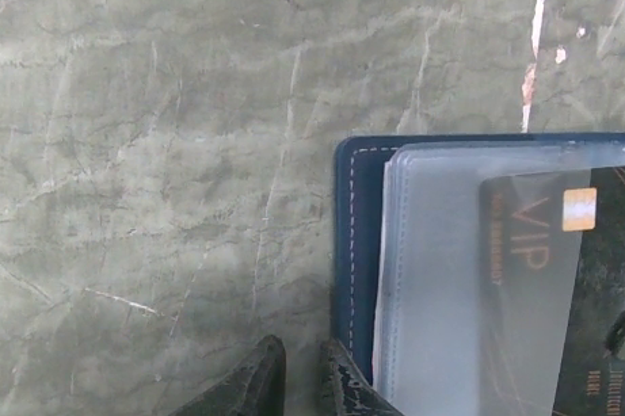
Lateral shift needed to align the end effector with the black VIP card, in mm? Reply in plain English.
The sideways correction needed to align the end effector with the black VIP card is 77 mm right.
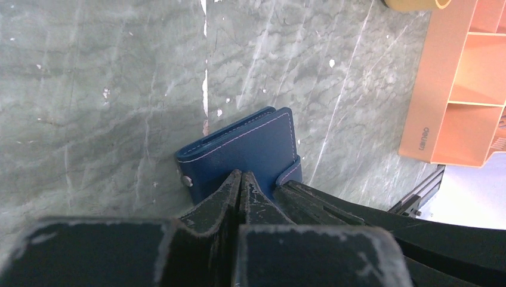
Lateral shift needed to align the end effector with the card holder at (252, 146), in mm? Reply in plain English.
The sideways correction needed to align the end effector with the card holder is 6 mm right.
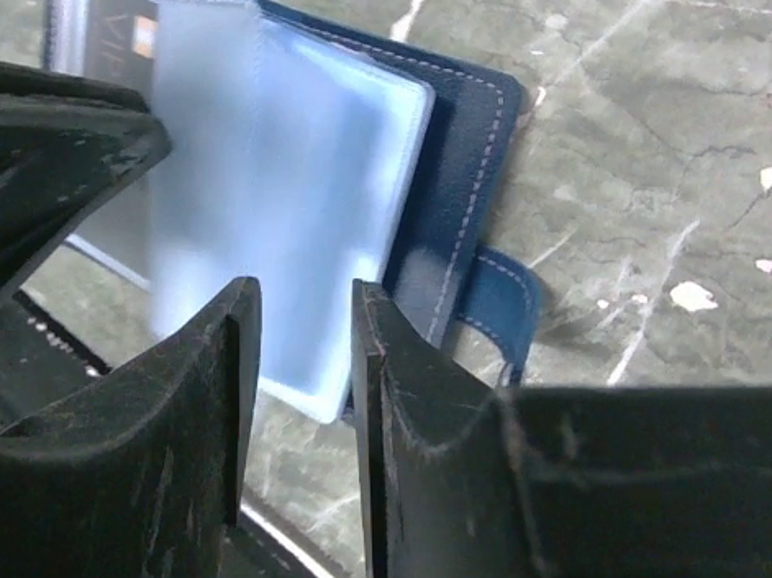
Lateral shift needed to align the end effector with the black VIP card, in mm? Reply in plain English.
The sideways correction needed to align the end effector with the black VIP card is 60 mm left.
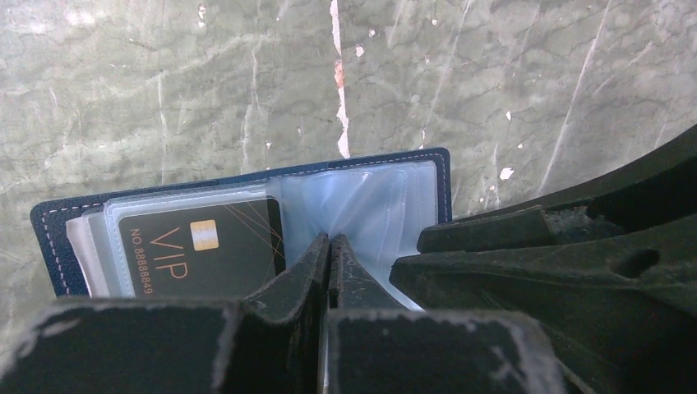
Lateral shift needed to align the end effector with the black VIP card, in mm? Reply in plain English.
The sideways correction needed to align the end effector with the black VIP card is 47 mm left.
